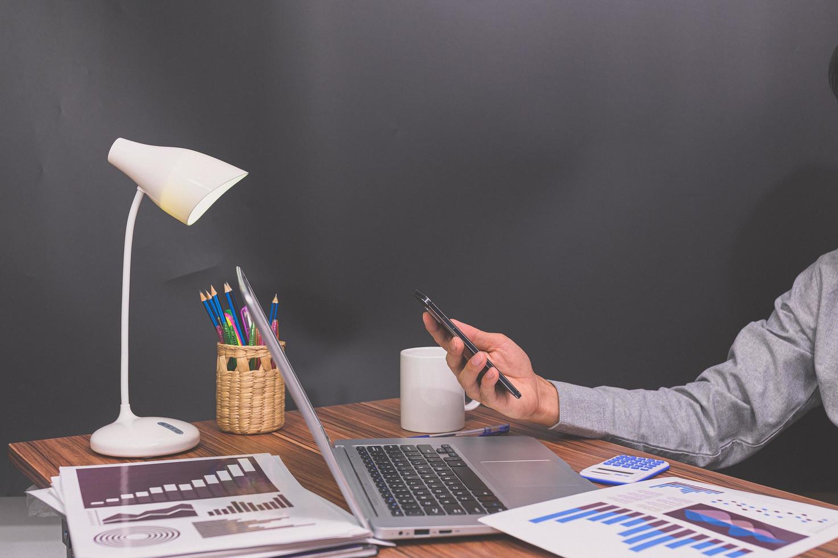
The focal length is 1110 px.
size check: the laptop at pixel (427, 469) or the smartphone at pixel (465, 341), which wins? The laptop.
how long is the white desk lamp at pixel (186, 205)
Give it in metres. 0.318 meters.
